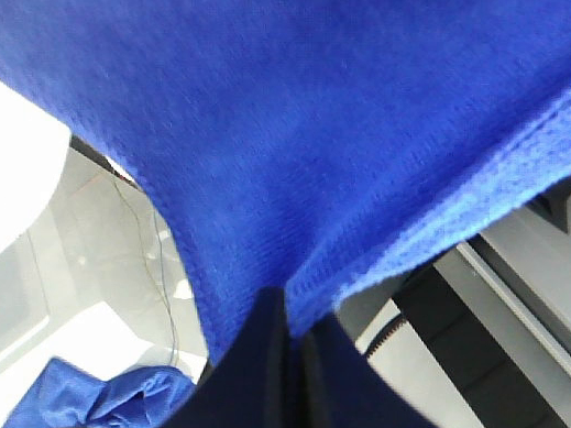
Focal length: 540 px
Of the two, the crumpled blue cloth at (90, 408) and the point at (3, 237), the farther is the crumpled blue cloth at (90, 408).
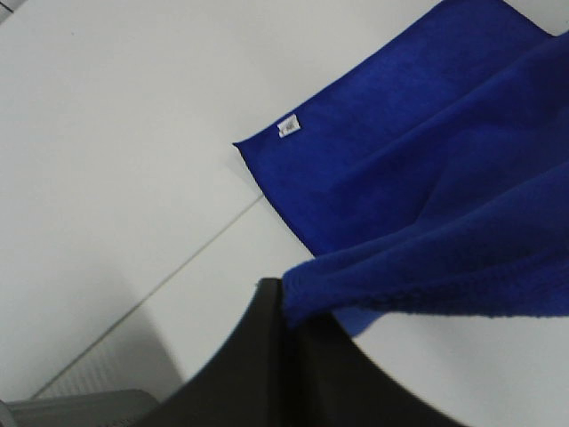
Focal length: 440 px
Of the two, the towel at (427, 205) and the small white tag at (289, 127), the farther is the small white tag.
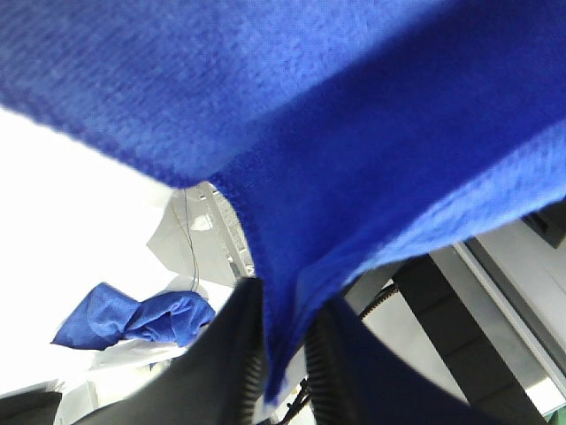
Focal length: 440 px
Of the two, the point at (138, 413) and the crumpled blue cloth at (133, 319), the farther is the crumpled blue cloth at (133, 319).
